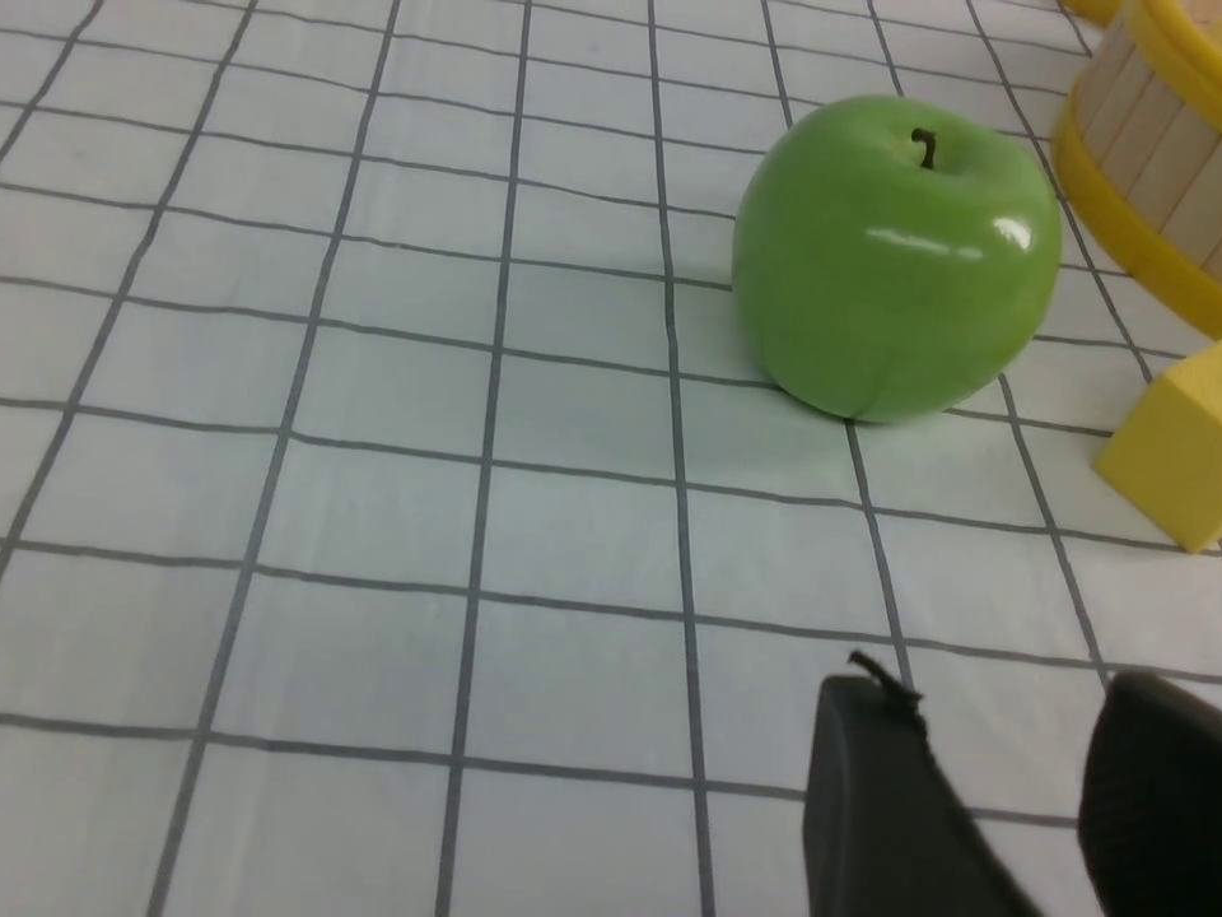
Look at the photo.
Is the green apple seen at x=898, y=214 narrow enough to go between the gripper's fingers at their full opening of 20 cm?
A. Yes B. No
A. Yes
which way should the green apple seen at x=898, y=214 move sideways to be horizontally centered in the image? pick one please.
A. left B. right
A. left
